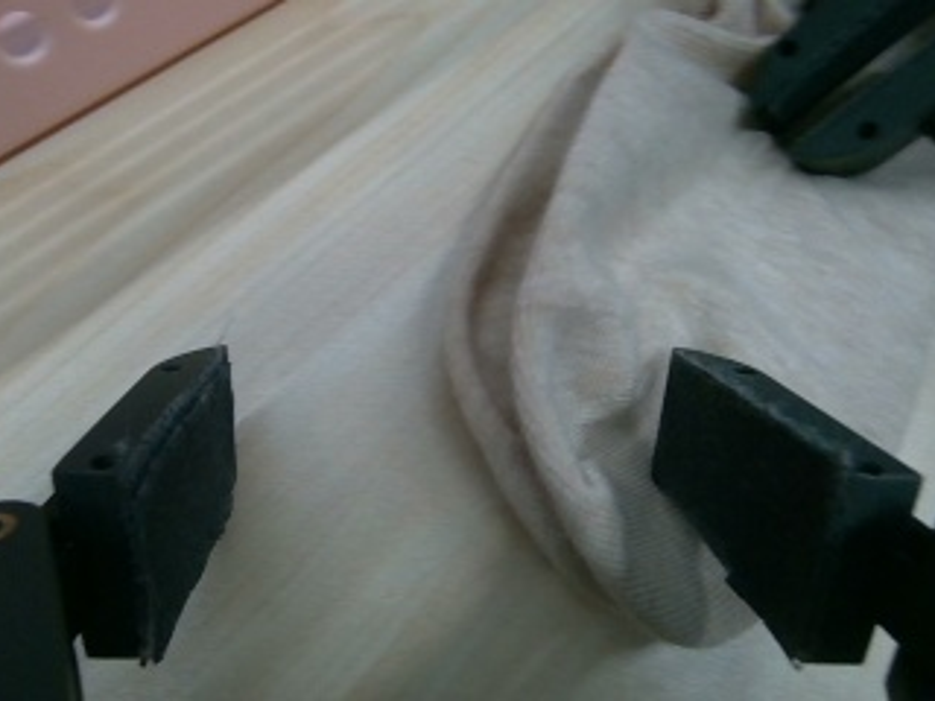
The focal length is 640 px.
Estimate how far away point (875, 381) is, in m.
0.107
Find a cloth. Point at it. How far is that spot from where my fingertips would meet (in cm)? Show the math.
Where the fingertips would meet: at (445, 392), depth ~ 11.4 cm
Cloth: at (661, 240), depth ~ 11.1 cm
Forward = object depth - fingertip depth = 11.1 - 11.4 = -0.3 cm
Right of the fingertips ~ 3.8 cm
Down from the fingertips ~ -2.7 cm
Distance = sqrt(forward**2 + right**2 + down**2) = sqrt((-0.3)**2 + 3.8**2 + (-2.7)**2) = 4.7 cm
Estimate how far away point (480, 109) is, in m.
0.141
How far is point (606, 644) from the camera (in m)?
0.098
